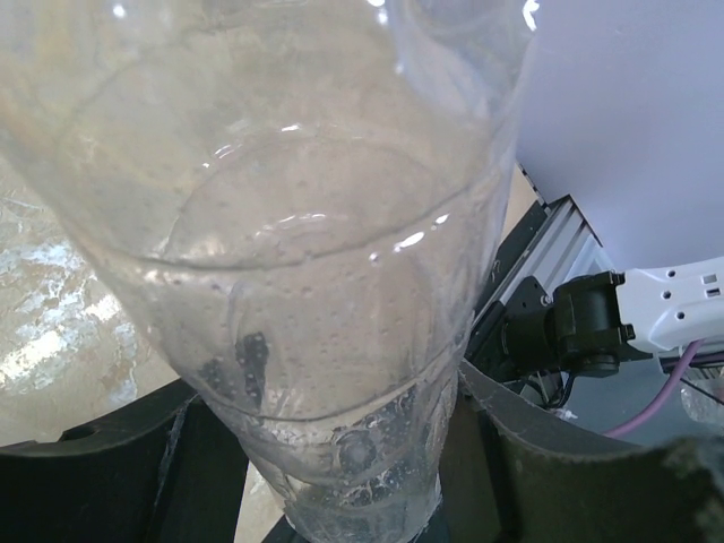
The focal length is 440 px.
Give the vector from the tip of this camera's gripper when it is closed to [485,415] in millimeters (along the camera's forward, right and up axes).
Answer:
(-65, 30, -2)

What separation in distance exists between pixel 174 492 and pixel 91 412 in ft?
0.81

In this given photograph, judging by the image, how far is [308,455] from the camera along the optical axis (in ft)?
0.24

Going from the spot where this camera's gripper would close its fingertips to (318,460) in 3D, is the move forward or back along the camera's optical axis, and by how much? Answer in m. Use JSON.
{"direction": "back", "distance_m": 0.074}

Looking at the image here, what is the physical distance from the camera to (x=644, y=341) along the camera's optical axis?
35.0cm

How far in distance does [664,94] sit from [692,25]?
0.07 metres

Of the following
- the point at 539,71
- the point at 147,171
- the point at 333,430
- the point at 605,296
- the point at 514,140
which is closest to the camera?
the point at 333,430

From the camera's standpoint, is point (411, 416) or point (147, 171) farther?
point (147, 171)

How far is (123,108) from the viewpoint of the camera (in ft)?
0.71

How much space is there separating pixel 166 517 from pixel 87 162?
19.5 centimetres

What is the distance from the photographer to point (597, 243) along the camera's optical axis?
0.68m

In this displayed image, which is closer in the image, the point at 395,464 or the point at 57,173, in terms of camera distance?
the point at 395,464

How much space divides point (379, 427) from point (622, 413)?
63.7 cm

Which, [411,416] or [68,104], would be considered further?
[68,104]

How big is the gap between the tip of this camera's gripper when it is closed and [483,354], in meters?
0.35

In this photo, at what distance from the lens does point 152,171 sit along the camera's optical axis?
0.681 ft

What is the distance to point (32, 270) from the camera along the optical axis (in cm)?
27.7

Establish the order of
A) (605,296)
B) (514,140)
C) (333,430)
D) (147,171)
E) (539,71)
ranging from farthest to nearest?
(514,140)
(539,71)
(605,296)
(147,171)
(333,430)

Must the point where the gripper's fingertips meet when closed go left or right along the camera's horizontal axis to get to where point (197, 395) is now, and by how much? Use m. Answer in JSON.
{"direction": "left", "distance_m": 0.029}

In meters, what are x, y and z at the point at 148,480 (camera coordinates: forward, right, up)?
(0.067, -0.034, -0.031)

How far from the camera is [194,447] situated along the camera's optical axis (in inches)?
3.31

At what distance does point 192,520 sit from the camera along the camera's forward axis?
8.4cm

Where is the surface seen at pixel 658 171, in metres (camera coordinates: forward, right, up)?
(0.577, 0.383, 0.137)

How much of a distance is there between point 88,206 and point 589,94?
1.947ft

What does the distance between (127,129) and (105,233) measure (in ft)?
0.17

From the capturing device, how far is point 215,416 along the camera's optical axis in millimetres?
98

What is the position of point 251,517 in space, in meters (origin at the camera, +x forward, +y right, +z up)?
(0.307, -0.083, -0.170)
